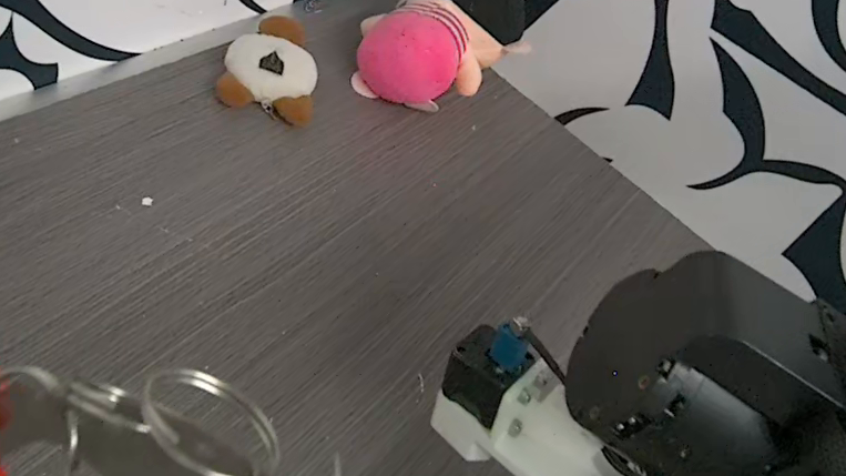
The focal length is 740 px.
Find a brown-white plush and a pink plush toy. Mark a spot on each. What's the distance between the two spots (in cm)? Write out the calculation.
Brown-white plush: pixel (269, 70), depth ≈ 59.8 cm
Pink plush toy: pixel (431, 42), depth ≈ 63.0 cm
Gap in the image plane ≈ 13.7 cm
Depth gap = 63.0 − 59.8 = 3.2 cm
Distance = √(gap in the image plane² + depth gap²) = √(13.7² + 3.2²) = 14.1 cm
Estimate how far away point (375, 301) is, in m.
0.51
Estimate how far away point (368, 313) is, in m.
0.50
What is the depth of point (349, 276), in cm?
51.4
